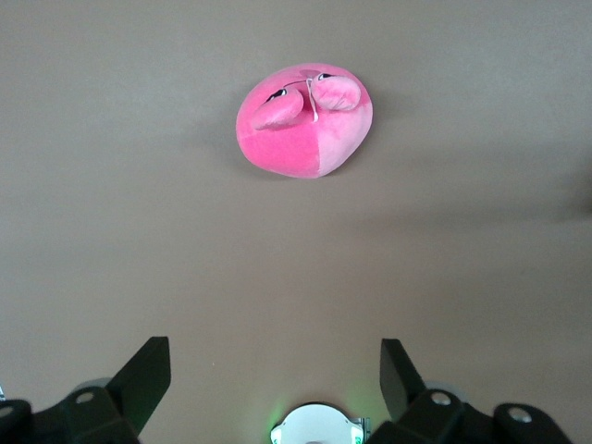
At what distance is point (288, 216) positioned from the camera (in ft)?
2.007

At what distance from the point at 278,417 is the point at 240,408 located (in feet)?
0.257

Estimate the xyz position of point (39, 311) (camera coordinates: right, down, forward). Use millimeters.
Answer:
(-498, 164, 681)

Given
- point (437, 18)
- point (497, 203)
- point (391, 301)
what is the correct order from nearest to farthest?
point (437, 18), point (497, 203), point (391, 301)

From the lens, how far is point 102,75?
0.568 metres

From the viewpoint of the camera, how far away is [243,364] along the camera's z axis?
68.9cm

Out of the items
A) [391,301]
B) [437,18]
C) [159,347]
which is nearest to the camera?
[159,347]

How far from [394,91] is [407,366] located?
1.678 feet

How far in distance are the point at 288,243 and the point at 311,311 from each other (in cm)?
13.5

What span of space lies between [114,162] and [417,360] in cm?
64.7

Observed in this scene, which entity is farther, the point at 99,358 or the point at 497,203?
the point at 99,358

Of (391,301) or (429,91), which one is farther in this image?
(391,301)

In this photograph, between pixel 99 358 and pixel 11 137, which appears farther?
pixel 99 358

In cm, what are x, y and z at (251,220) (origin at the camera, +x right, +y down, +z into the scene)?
(-8.2, -0.9, 61.7)

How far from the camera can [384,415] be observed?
27.60 inches

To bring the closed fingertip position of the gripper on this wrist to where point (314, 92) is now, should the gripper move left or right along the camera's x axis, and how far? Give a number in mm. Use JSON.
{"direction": "right", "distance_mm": 28}

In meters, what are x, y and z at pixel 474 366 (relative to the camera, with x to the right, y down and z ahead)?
(0.328, 0.264, 0.666)

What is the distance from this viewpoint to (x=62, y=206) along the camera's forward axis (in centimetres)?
62.6

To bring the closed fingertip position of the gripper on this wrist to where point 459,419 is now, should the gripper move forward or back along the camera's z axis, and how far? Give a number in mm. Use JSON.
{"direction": "back", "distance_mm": 66}

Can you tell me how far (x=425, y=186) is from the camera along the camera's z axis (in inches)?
23.17

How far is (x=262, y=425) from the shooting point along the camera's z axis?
2.375 ft

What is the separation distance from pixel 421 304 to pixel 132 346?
550 millimetres

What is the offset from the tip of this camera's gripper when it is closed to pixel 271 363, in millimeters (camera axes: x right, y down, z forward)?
(-42, 202, 521)

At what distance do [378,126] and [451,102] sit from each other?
0.117m

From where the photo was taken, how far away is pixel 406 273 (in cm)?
62.7

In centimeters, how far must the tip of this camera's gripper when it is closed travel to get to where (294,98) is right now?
32.0

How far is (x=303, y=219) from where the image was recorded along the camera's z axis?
61.2 cm
